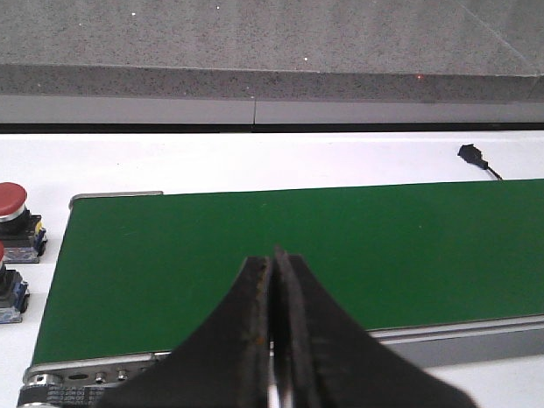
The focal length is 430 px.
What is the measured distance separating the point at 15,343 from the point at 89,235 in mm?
103

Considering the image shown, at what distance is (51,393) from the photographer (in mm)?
263

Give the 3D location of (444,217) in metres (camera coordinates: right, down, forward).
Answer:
(0.159, 0.012, 0.399)

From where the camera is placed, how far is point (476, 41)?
24.82 inches

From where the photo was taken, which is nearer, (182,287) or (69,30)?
(182,287)

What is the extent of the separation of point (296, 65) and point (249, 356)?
50.0 centimetres

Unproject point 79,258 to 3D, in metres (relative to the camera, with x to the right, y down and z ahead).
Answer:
(-0.148, 0.042, 0.334)

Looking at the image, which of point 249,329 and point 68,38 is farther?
point 68,38

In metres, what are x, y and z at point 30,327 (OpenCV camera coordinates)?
(-0.199, 0.102, 0.361)

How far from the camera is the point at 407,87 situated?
0.556 meters

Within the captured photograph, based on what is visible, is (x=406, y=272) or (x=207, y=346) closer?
(x=207, y=346)

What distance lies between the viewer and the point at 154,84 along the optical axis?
1.673 ft

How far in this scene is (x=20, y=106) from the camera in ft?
1.700

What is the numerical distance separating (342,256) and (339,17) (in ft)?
1.468

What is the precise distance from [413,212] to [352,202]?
5.7cm

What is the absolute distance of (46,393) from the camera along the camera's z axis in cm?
26.2

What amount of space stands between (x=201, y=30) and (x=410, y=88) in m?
0.290

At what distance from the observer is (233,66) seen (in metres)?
0.511

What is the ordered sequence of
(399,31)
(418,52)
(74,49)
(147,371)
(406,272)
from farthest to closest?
(399,31) > (418,52) > (74,49) > (406,272) > (147,371)

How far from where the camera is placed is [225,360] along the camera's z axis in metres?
0.067

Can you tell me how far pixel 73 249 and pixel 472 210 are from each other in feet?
1.156

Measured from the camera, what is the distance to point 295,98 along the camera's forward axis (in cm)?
55.0

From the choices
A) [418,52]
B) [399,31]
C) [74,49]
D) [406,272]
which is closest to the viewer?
[406,272]
